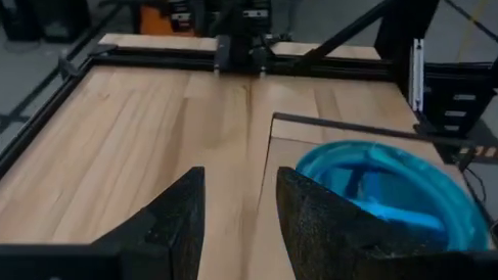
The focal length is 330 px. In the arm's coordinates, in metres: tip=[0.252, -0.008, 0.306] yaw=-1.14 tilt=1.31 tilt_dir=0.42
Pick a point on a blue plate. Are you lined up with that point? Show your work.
Blue plate: pixel (389, 195)
Where the gripper would land if lowered vertically: below the image
Gap right in the image ≈ 0.160 m
Gap up in the image ≈ 0.144 m
Image right, in the arm's axes = (cos(yaw), sin(yaw)) = (cos(-1.14), sin(-1.14)) = (0.418, -0.909)
Image up, in the arm's axes = (-sin(yaw), cos(yaw)) = (0.909, 0.418)
Move = gap right × image right + gap up × image up = 0.160 × (0.418, -0.909) + 0.144 × (0.909, 0.418) = (0.198, -0.085) m
Goal = tip + move = (0.252, -0.008) + (0.198, -0.085) = (0.450, -0.093) m
Distance to move = √(0.198² + (-0.085)²) = 0.215 m
Lined up (within 0.02 m)? 0.215 ≥ 0.02, so no
